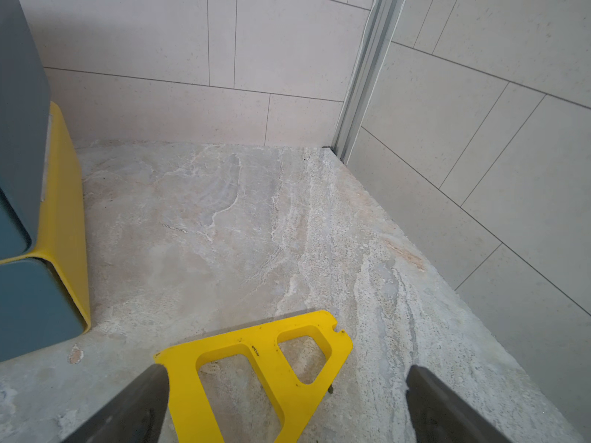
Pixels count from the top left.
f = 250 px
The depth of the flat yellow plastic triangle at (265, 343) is 17.2 centimetres.
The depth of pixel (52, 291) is 13.0 centimetres.
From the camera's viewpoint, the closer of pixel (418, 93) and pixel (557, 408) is pixel (557, 408).
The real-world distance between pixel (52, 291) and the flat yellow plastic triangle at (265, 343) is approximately 12.8 centimetres.
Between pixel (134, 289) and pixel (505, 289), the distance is 36.9 centimetres.
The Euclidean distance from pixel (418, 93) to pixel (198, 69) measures 31.3 centimetres.
